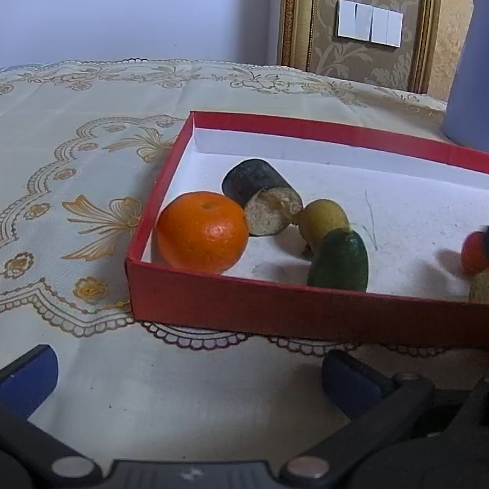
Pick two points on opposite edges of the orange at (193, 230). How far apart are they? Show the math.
True size ≈ 4.3 cm
Opposite edges: (156, 224), (247, 239)
Size in the image = sqrt((247 - 156)^2 + (239 - 224)^2) = 92 px
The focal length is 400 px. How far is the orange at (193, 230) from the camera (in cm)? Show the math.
Distance from the camera = focal length * true size / size in the image = 400 * 4.3 / 92 = 18.7 cm
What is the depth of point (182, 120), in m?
0.375
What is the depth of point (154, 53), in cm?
86.1
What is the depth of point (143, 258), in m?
0.178
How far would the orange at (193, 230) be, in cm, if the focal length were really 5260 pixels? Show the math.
Distance from the camera = focal length * true size / size in the image = 5260 * 4.3 / 92 = 245.8 cm
